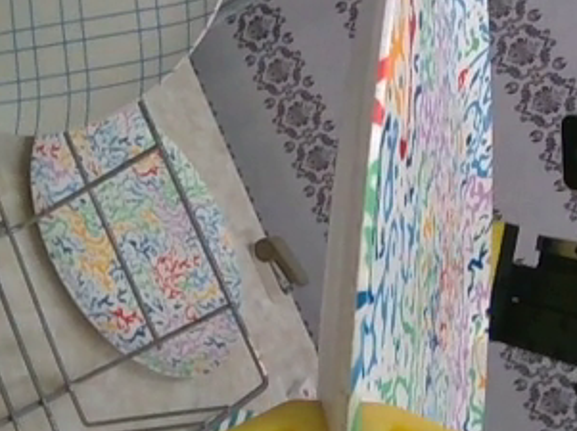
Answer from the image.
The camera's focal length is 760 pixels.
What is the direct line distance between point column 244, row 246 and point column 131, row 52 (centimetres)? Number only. 37.1
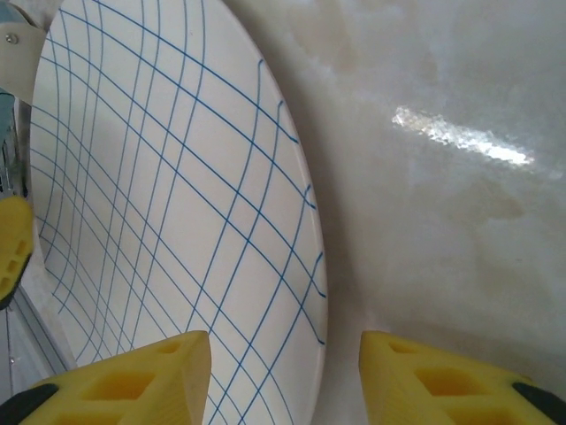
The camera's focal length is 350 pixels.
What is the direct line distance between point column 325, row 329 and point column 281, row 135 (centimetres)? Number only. 6.1
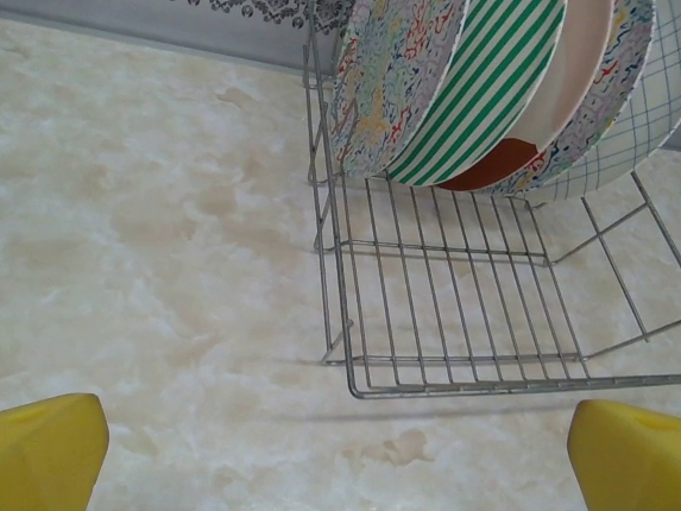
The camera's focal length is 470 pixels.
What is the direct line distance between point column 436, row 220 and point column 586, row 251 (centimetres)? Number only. 20.3
